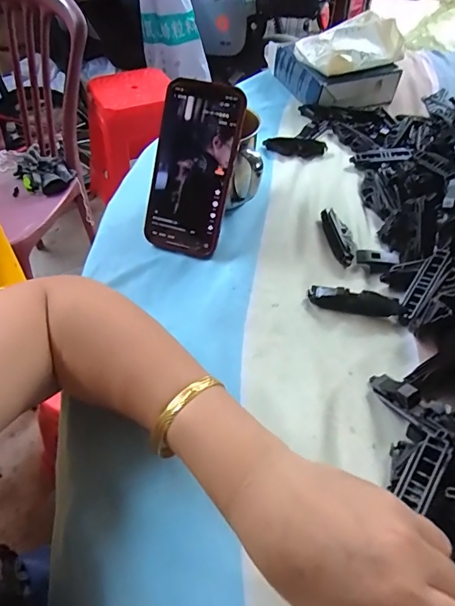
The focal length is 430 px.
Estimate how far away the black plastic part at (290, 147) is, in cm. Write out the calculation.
Opposite edges: (263, 143), (325, 151)
Real span parallel to the image plane ≈ 8.2 cm
Span in pixels = √((325 − 263)² + (151 − 143)²) = 63 px
Distance = focal length × real span ÷ span in pixels = 430 × 8.2 ÷ 63 = 56.0 cm
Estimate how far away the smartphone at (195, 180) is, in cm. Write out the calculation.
Opposite edges: (210, 82), (178, 254)
Real span parallel to the image plane ≈ 16.9 cm
Span in pixels = √((210 − 178)² + (254 − 82)²) = 175 px
Distance = focal length × real span ÷ span in pixels = 430 × 16.9 ÷ 175 = 41.5 cm
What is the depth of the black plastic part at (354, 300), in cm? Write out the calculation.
Opposite edges: (307, 295), (402, 309)
Real span parallel to the image plane ≈ 8.4 cm
Span in pixels = √((402 − 307)² + (309 − 295)²) = 96 px
Distance = focal length × real span ÷ span in pixels = 430 × 8.4 ÷ 96 = 37.6 cm
